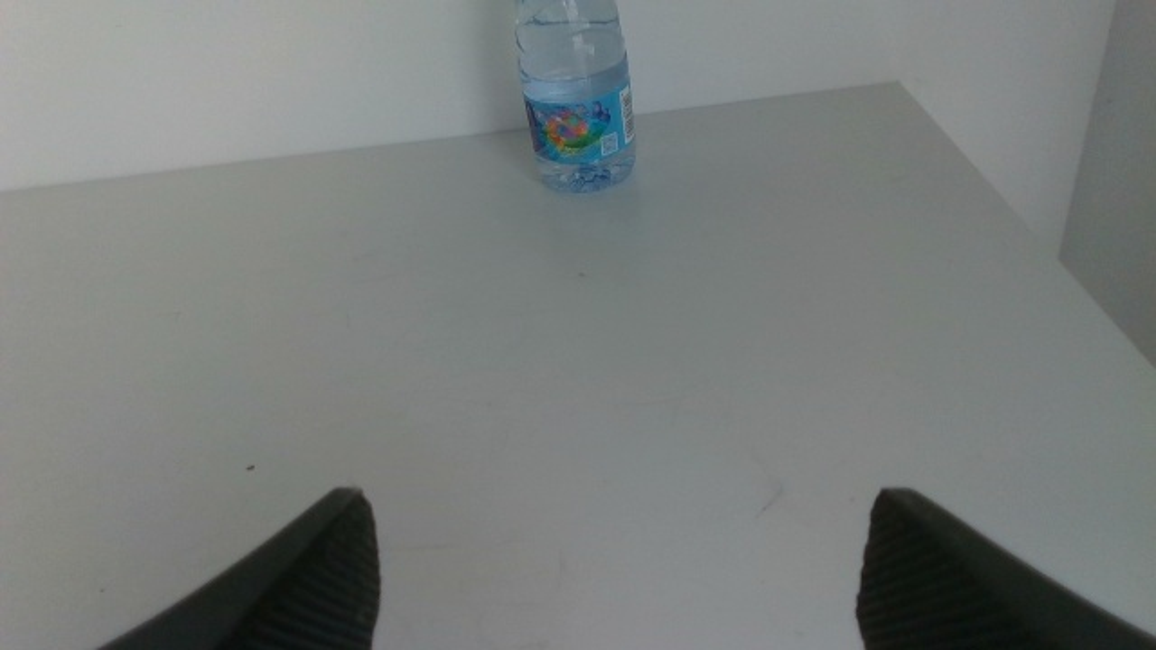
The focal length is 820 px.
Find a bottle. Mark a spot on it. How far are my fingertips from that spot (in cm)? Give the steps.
Where the fingertips would meet: at (623, 541), depth ≈ 11.9 cm
Bottle: at (571, 46), depth ≈ 46.9 cm
Forward = object depth - fingertip depth = 46.9 - 11.9 = 35.0 cm
Right of the fingertips ≈ -1.0 cm
Down from the fingertips ≈ -19.1 cm
Distance = sqrt(forward^2 + right^2 + down^2) = sqrt(35.0^2 + (-1.0)^2 + (-19.1)^2) = 39.9 cm
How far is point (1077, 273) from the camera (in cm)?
67.5
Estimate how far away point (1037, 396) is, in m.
0.33
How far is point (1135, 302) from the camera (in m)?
0.61
